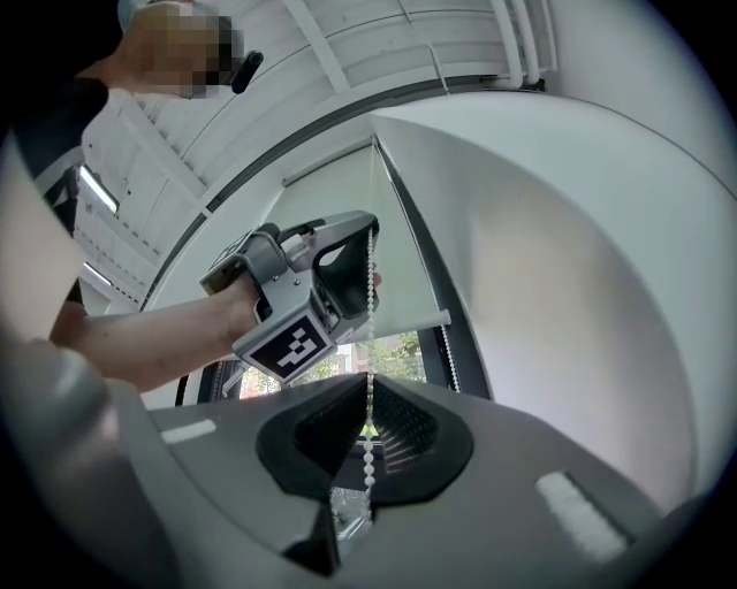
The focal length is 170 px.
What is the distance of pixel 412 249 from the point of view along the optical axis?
1.197 feet

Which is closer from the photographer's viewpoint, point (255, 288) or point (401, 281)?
point (255, 288)

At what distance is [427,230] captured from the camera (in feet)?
1.22

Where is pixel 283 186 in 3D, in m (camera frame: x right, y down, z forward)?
(-0.678, -0.794, 1.103)

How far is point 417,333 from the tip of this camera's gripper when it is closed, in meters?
0.21

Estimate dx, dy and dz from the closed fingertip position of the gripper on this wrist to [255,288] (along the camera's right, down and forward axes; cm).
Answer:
(-9.7, -5.7, 2.7)

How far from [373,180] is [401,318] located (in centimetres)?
59.2

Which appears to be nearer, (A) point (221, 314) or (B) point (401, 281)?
(A) point (221, 314)

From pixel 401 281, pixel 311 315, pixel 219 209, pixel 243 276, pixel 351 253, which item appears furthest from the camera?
pixel 219 209

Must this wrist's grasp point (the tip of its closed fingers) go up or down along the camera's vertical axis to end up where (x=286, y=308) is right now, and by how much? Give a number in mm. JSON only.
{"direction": "up", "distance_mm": 42}

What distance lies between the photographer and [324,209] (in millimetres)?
623

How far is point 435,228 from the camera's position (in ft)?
1.01

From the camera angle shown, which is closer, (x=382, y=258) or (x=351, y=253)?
(x=351, y=253)

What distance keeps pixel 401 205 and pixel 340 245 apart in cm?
37.6

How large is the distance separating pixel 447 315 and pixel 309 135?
1521 millimetres

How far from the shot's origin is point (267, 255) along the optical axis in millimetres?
130

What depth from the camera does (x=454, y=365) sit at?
8.89 inches

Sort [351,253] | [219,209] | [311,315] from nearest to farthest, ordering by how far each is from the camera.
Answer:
[311,315] → [351,253] → [219,209]

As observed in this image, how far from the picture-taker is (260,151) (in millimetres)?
965

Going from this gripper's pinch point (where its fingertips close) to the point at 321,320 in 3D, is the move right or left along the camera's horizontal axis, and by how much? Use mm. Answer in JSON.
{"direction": "left", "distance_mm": 36}

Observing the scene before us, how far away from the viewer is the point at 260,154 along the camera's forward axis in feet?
3.24

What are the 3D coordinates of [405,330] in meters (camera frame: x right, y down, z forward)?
(0.054, 0.065, 0.285)

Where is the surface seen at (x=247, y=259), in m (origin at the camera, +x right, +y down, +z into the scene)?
(-0.105, -0.027, 0.124)

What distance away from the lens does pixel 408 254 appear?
1.185ft

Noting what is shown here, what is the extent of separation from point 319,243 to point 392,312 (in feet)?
0.63

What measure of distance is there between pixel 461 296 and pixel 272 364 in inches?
10.40

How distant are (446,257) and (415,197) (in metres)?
0.22
